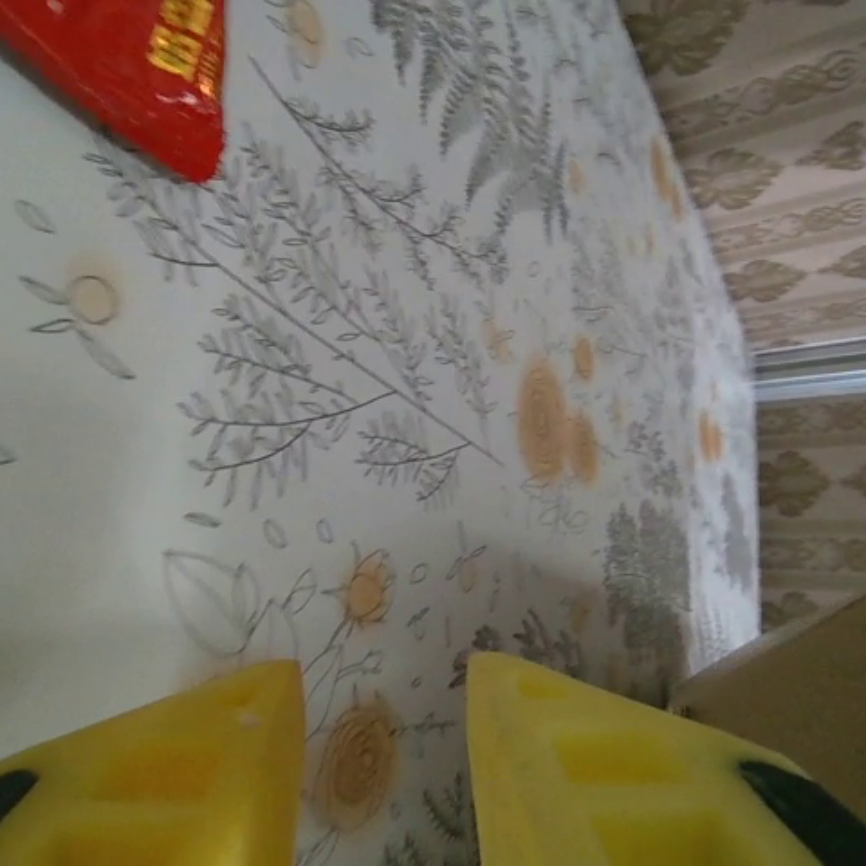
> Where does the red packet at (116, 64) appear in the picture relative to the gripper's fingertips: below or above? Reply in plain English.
The red packet at (116, 64) appears above the gripper's fingertips in the picture.
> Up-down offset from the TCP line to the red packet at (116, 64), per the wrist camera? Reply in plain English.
A correction of 76 mm up.
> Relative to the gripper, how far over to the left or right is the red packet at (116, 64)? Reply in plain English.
Roughly 43 mm to the left for the red packet at (116, 64).
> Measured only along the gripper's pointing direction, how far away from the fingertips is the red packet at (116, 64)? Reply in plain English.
56 mm from the fingertips.
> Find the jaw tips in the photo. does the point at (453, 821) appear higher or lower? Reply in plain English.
The point at (453, 821) is lower in the photo.
